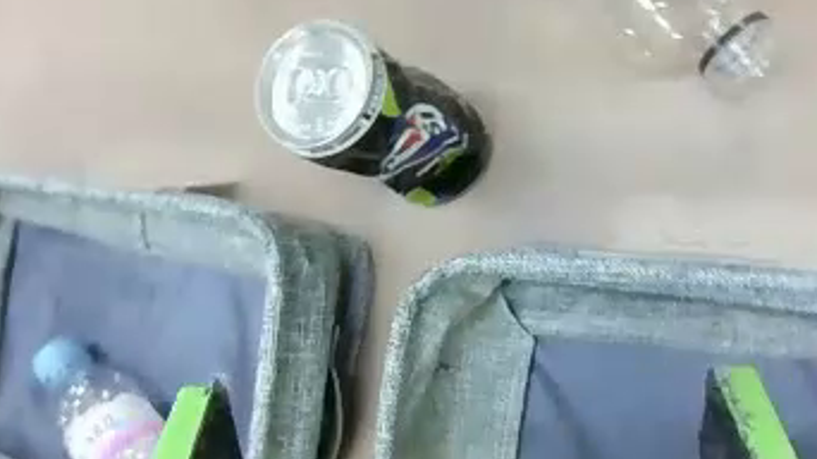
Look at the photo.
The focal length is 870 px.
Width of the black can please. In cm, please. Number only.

5.0

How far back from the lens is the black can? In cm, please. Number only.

33.0

